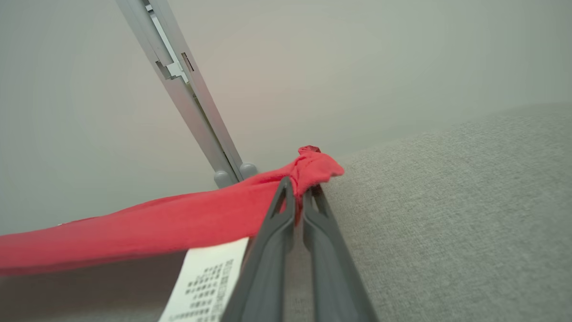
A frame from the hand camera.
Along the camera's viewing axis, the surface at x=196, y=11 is 41.1cm out.
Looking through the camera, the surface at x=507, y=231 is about 13.5cm away.
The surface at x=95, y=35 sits 41.7cm from the camera.
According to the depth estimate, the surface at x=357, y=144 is 56.1cm from the camera.
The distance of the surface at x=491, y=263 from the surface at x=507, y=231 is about 2.7cm.
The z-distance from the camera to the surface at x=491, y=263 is 12.3cm.
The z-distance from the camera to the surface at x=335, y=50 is 45.3cm.
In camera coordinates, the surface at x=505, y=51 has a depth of 46.2cm.
